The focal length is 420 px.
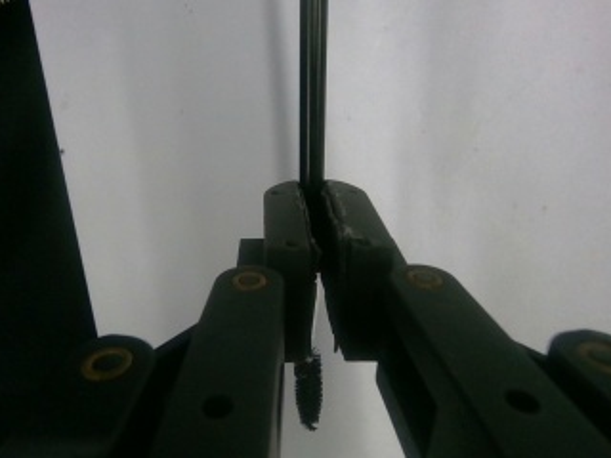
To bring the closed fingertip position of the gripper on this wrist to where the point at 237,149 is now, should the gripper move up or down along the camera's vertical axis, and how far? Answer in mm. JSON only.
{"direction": "up", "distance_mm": 38}

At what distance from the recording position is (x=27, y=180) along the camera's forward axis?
0.177 m

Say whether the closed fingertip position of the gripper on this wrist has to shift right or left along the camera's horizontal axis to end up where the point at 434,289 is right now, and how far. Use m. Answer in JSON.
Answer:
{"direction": "right", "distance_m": 0.020}

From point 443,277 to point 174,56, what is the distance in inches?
5.56

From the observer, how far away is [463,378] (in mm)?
55

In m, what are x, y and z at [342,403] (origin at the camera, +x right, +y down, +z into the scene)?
(0.015, 0.072, 0.173)

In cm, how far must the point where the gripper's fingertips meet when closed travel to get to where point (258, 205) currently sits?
6.2

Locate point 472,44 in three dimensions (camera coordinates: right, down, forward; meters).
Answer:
(0.060, -0.067, 0.153)

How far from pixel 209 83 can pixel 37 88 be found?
78 mm

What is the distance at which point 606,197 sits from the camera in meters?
0.154

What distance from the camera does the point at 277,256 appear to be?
8.2 cm

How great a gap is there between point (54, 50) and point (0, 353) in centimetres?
14.2

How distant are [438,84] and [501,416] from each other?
13.3cm

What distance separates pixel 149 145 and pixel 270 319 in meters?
0.130

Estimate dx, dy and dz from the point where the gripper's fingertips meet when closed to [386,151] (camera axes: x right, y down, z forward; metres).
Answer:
(0.028, -0.036, 0.048)

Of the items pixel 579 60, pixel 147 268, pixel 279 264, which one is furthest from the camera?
pixel 147 268

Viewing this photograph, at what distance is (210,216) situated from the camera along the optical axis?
0.560ft

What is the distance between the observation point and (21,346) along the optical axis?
0.186 m

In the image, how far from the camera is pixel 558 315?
0.525 ft

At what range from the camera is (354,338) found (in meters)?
0.083

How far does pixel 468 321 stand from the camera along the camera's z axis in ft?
0.218

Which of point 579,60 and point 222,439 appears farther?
point 579,60

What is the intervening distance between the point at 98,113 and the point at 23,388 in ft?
0.442

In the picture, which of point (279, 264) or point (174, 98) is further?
point (174, 98)

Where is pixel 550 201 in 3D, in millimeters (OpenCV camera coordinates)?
(89, -10, 156)

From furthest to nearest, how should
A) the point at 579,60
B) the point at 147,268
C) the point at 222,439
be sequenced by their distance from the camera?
the point at 147,268, the point at 579,60, the point at 222,439

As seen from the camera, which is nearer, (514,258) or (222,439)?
(222,439)
